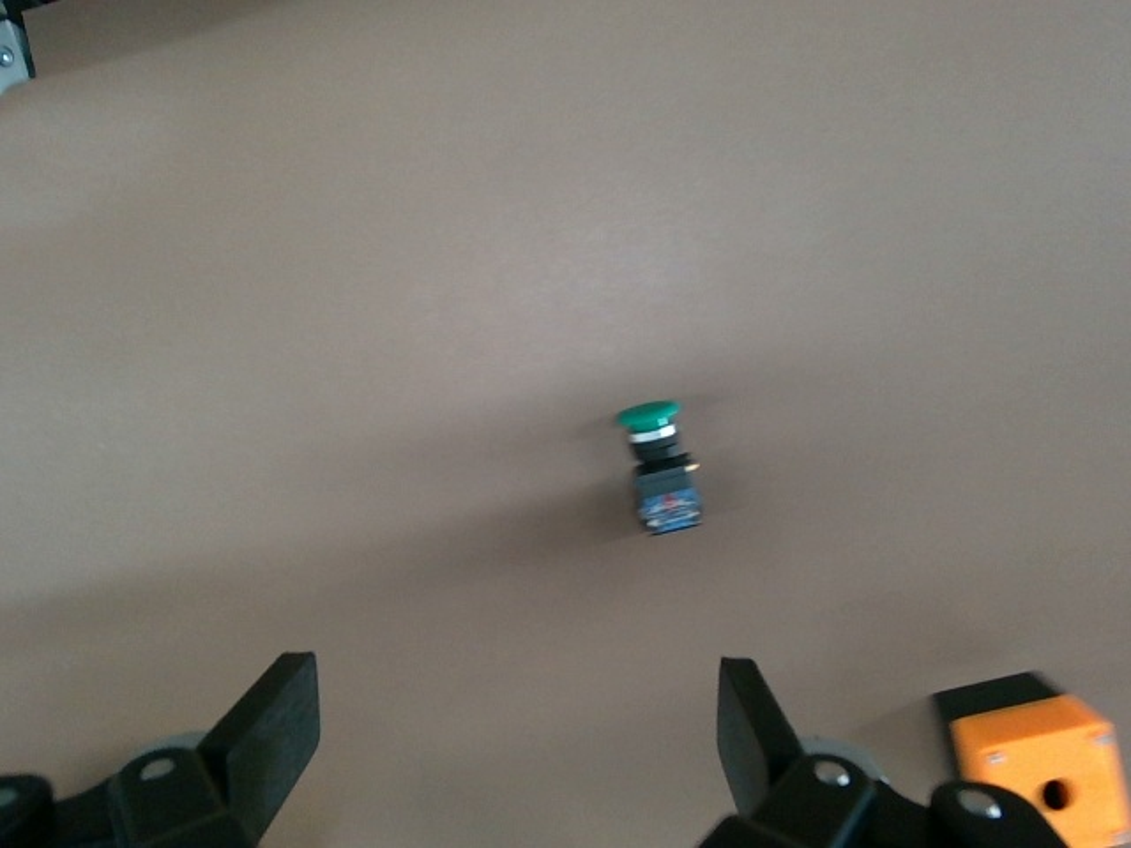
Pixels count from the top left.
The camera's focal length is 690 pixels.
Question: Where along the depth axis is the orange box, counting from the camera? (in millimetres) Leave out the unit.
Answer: 401

